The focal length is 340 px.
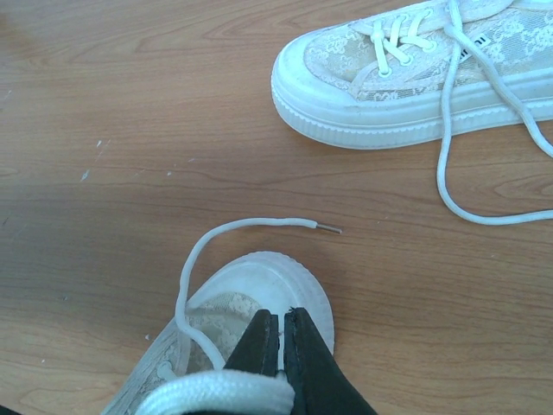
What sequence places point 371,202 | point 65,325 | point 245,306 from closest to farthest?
point 245,306, point 371,202, point 65,325

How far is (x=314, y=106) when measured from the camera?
0.242 m

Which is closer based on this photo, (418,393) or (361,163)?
(418,393)

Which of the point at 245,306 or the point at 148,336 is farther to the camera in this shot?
the point at 148,336

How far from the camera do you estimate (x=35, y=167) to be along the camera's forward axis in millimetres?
369

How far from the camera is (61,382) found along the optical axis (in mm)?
254

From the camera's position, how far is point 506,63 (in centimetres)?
20.0

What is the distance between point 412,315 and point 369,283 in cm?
3.2

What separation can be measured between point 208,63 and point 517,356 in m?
0.357

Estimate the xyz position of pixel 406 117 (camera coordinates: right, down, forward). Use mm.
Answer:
(88, -61, 228)

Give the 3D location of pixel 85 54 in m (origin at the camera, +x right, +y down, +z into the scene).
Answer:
(-0.249, -0.198, 0.437)

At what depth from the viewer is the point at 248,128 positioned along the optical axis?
30.6 cm

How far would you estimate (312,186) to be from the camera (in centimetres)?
26.3

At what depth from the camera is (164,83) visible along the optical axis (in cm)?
36.7

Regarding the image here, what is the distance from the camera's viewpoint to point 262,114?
1.010 ft

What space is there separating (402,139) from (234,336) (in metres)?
0.176

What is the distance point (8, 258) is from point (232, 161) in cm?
24.0

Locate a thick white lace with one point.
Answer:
(225,393)
